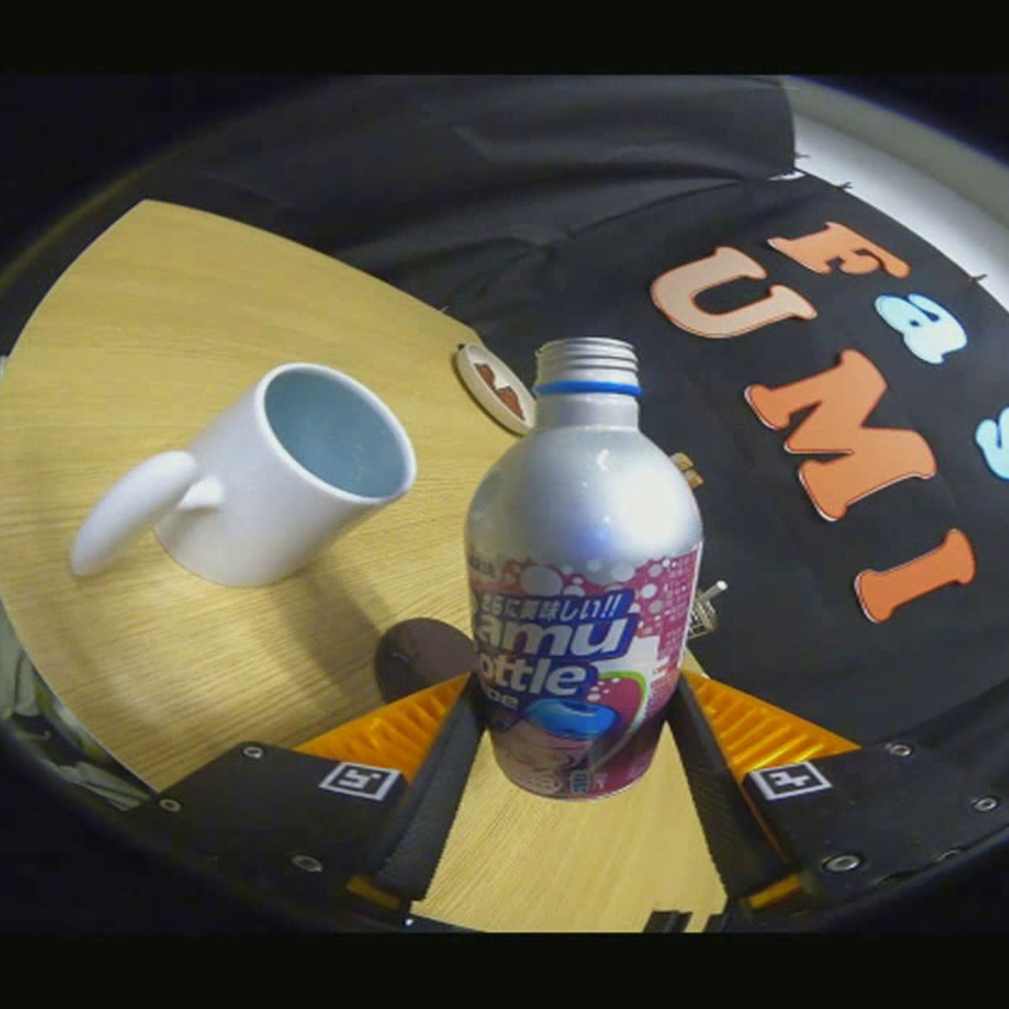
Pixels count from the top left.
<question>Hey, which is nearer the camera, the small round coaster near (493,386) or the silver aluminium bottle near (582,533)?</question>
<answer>the silver aluminium bottle</answer>
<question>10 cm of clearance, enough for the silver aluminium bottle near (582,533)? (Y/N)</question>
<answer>Y</answer>
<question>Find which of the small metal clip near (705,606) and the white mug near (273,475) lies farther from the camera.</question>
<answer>the small metal clip</answer>
